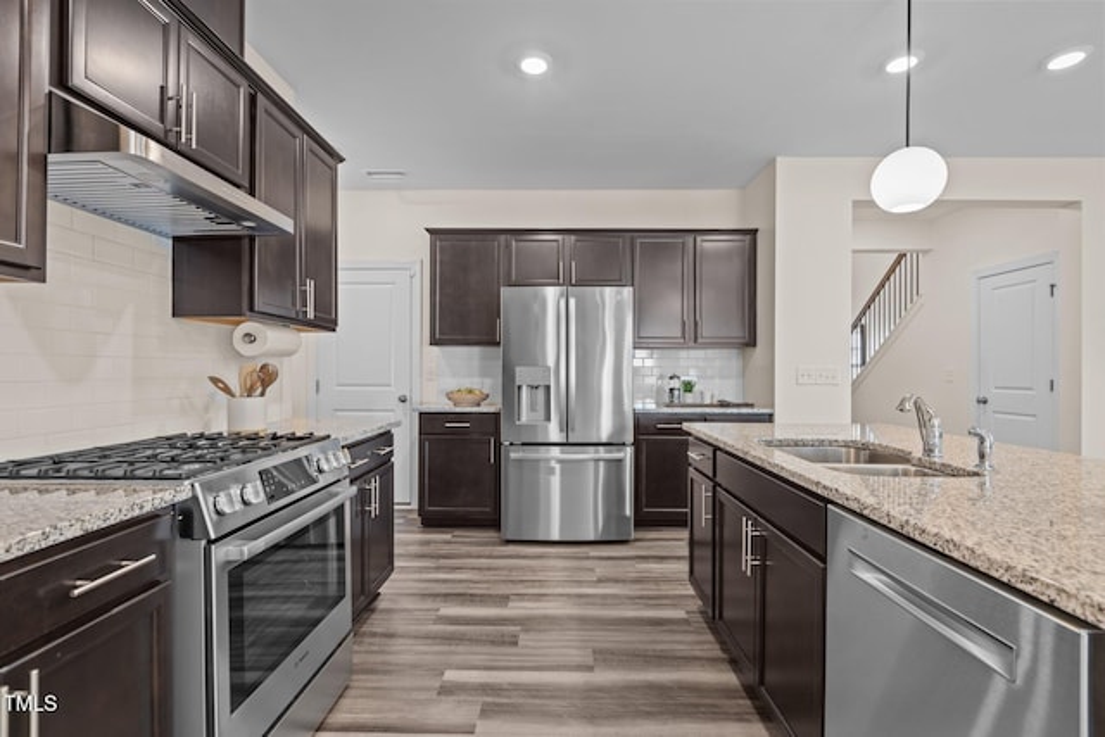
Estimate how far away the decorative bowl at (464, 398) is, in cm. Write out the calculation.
Opposite edges: (446, 397), (489, 397)
True size ≈ 34.0 cm
Size in the image = 489 - 446 = 43 px
Focal length ≈ 610 px
Depth = focal length * true size / size in the image = 610 * 34.0 / 43 = 482.3 cm
